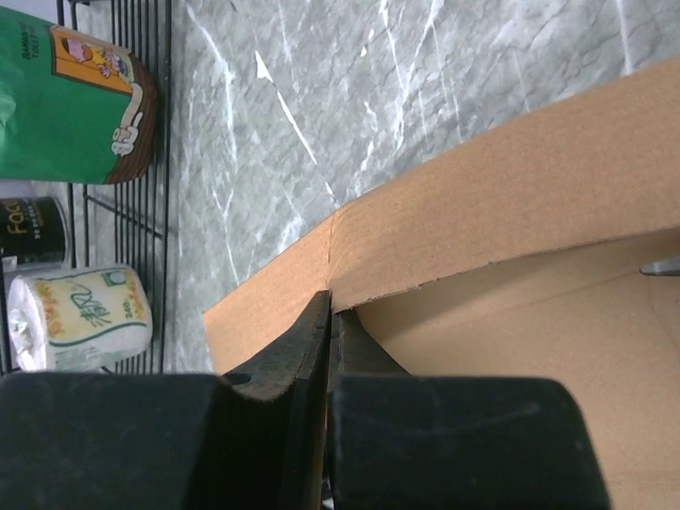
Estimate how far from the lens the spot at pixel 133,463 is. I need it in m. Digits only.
0.030
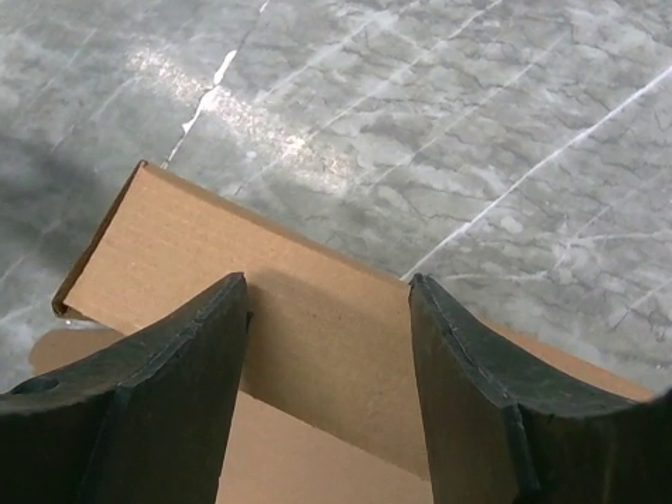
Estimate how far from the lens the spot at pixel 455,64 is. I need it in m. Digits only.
0.254
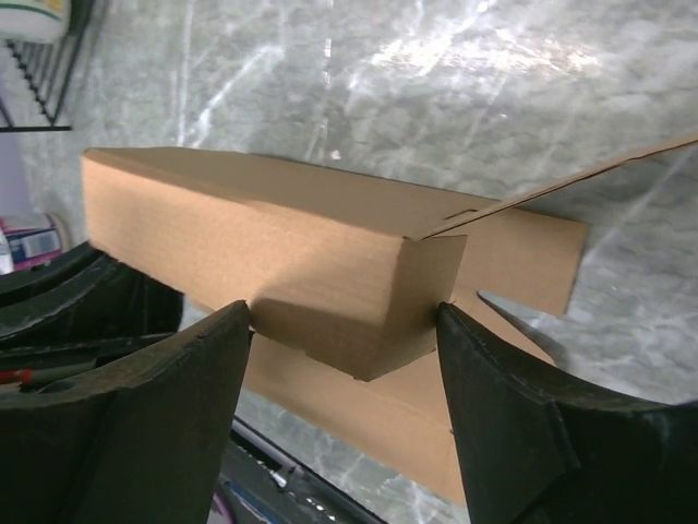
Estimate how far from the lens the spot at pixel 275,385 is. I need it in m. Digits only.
0.339
